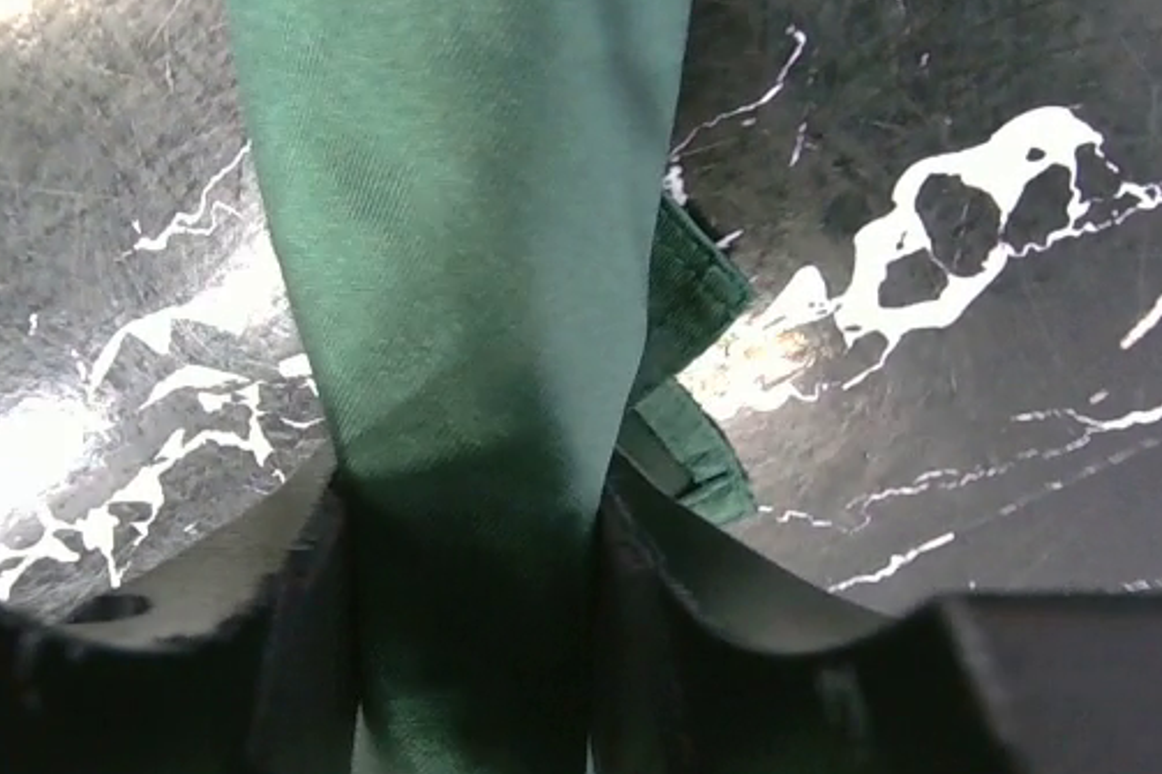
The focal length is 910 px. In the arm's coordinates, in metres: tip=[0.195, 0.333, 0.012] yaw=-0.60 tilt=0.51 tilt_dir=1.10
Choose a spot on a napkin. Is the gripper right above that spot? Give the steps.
Napkin: at (449, 172)
Spot straight below the gripper: (469, 437)
Gap right in the picture ~ 0.001 m
Gap up in the picture ~ 0.052 m
Picture right, in the arm's axes = (cos(yaw), sin(yaw)) = (cos(-0.60), sin(-0.60)) = (0.825, -0.565)
Picture up, in the arm's axes = (-sin(yaw), cos(yaw)) = (0.565, 0.825)
Move = gap right * picture right + gap up * picture up = 0.001 * (0.825, -0.565) + 0.052 * (0.565, 0.825) = (0.030, 0.042) m
New position = tip + move = (0.195, 0.333) + (0.030, 0.042) = (0.225, 0.375) m
Length of the move = sqrt(0.030**2 + 0.042**2) = 0.052 m
Lined up (within 0.02 m)? 0.052 >= 0.02, so no
